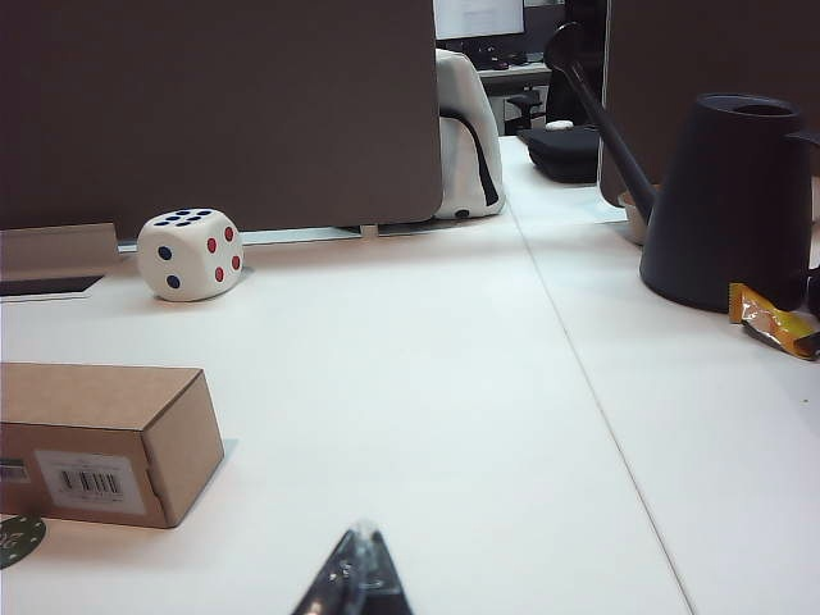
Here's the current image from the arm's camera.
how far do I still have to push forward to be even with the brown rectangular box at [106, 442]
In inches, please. It's 6 in.
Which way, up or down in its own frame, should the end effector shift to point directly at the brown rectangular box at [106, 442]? Shift down.
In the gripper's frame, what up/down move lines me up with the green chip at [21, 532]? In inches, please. It's 8 in down.
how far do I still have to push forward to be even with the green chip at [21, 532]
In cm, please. Roughly 15 cm.
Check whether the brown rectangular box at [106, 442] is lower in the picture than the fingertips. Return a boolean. False.
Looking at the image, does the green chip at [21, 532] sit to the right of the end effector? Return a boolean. false
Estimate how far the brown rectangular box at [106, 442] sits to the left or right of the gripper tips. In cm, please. Approximately 16 cm left.
